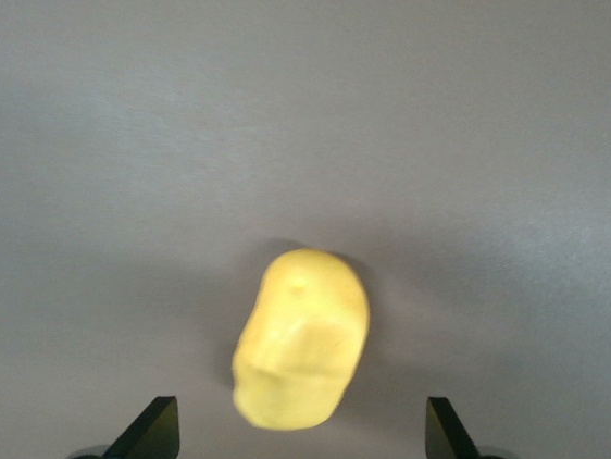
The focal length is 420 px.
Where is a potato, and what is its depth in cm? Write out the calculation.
Position in the image: (301, 338)
Edge pixels: (268, 429), (335, 257)
Apparent size = √((335 − 268)² + (429 − 257)²) = 185 px
Real size ≈ 8.1 cm
Distance = focal length × real size / apparent size = 420 × 8.1 / 185 = 18.4 cm
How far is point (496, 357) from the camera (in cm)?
22.6
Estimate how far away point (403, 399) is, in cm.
23.1
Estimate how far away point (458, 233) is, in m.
0.217
